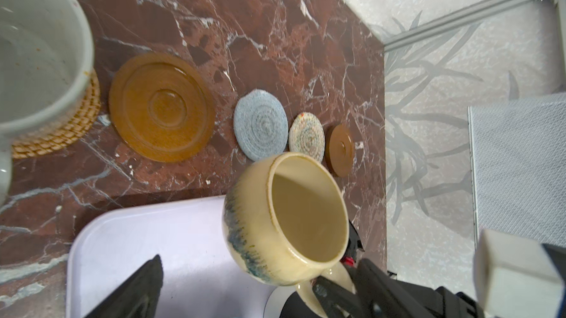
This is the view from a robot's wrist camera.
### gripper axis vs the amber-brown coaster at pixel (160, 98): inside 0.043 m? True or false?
False.

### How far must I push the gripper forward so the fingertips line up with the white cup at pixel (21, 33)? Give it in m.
Around 0.117 m.

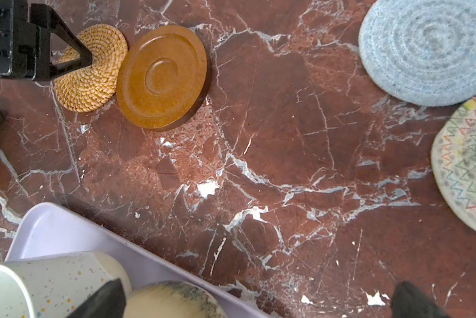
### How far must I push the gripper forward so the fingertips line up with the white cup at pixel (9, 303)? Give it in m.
Around 0.077 m.

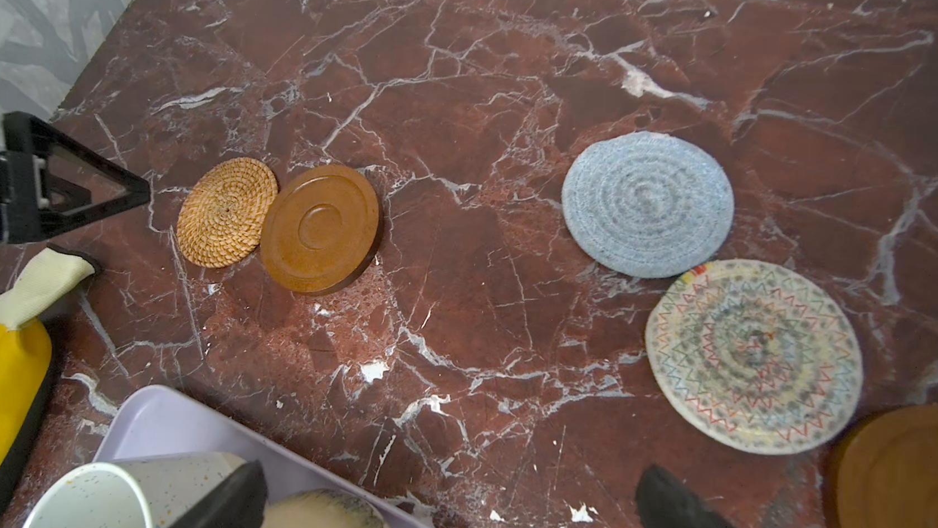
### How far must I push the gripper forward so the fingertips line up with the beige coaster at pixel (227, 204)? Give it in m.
Around 0.284 m.

